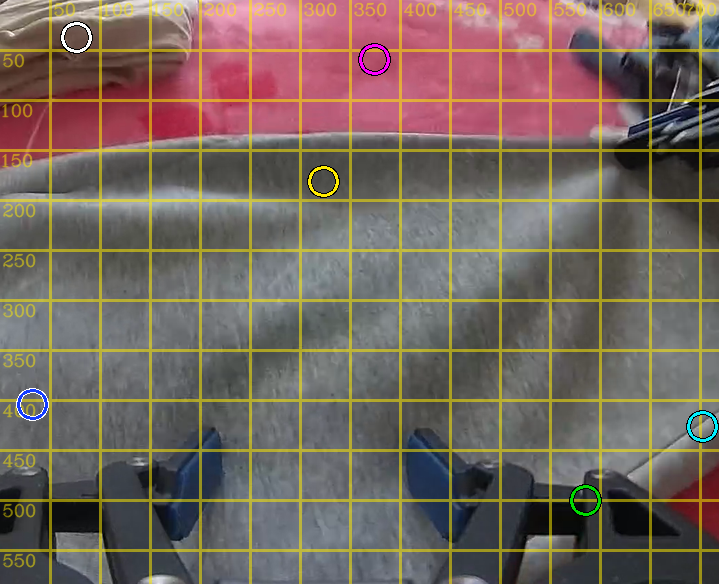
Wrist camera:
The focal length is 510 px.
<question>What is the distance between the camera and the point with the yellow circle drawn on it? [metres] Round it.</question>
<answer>0.24</answer>
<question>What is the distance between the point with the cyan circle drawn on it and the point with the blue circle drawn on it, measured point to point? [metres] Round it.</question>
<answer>0.25</answer>
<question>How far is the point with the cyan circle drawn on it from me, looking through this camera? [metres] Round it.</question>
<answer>0.16</answer>
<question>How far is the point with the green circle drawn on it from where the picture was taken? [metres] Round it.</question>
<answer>0.08</answer>
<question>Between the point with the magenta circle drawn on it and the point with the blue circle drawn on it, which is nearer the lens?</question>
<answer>point with the blue circle drawn on it</answer>
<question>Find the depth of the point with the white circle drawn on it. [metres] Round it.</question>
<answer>0.29</answer>
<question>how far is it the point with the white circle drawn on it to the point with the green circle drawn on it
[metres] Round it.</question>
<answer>0.40</answer>
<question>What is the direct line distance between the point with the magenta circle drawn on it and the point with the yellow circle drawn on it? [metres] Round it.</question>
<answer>0.20</answer>
